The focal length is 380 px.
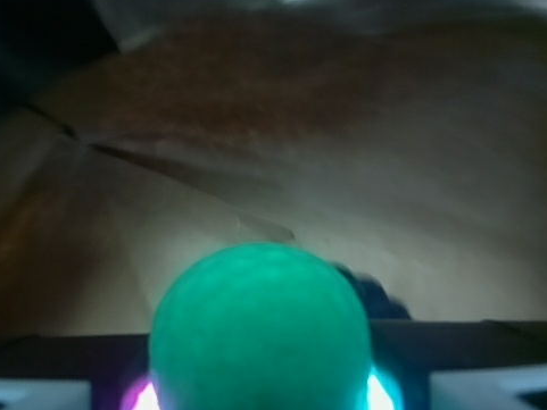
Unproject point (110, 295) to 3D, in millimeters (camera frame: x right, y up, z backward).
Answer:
(-57, -32, -126)

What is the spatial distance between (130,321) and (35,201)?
0.186 ft

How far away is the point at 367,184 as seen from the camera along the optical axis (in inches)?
5.09

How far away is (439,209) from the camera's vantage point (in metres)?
0.130

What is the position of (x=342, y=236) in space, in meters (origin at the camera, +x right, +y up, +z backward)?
(0.025, -0.011, -0.136)

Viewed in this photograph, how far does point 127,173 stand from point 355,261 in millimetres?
89

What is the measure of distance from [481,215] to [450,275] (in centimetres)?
2.3

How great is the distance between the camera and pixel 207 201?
13.5 cm

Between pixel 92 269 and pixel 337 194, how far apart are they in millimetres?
91

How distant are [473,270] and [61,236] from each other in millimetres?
149

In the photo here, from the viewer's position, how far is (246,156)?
13.3cm

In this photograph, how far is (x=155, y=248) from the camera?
0.130m

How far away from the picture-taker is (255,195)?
13.6 centimetres

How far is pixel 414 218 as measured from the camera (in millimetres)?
134

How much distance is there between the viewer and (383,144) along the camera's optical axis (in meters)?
0.119

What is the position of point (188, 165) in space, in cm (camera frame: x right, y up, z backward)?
(-3.1, 1.5, -13.6)

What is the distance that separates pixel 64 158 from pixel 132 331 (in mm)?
68

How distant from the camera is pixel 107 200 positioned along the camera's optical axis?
134 mm
